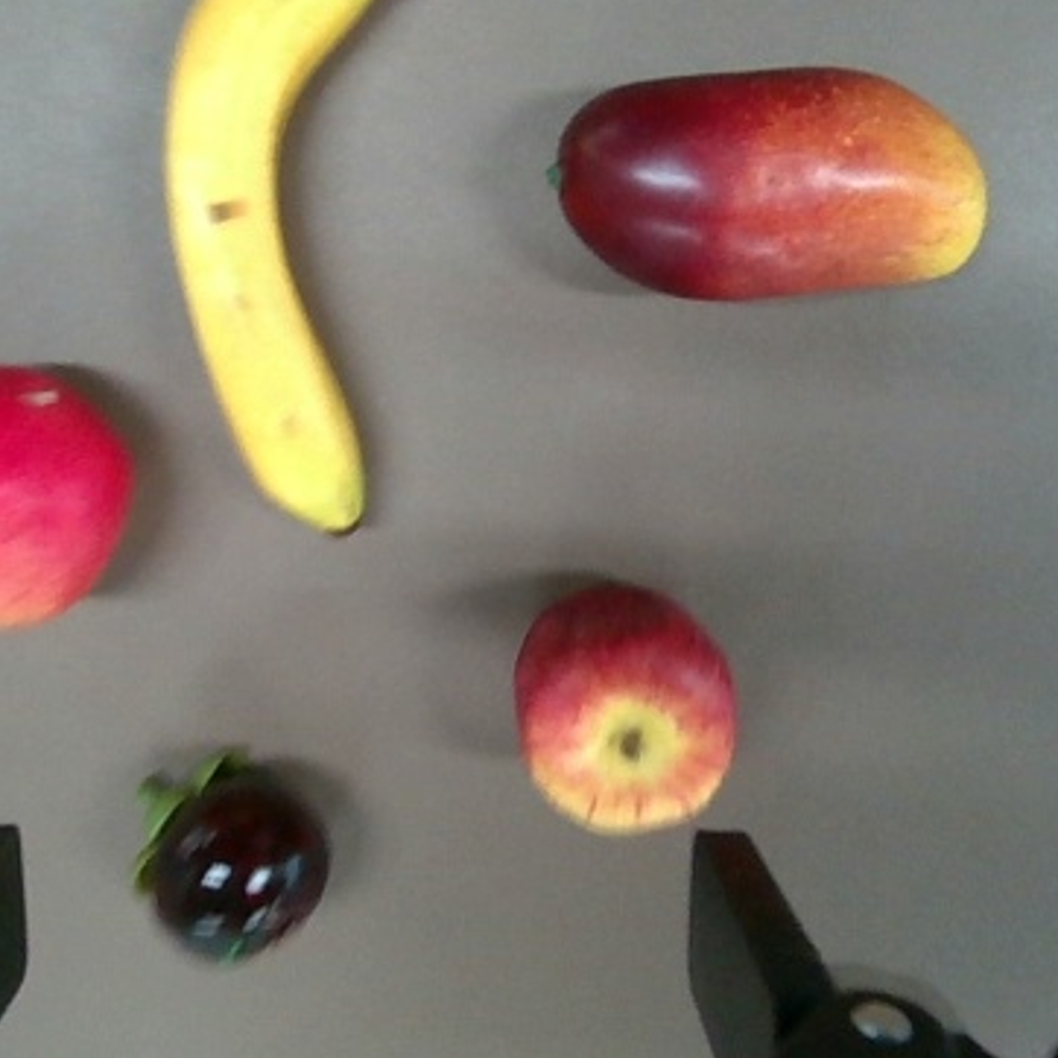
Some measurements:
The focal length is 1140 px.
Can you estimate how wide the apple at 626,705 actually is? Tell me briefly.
roughly 6.4 centimetres
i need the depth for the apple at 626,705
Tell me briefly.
Looks like 32.8 centimetres.
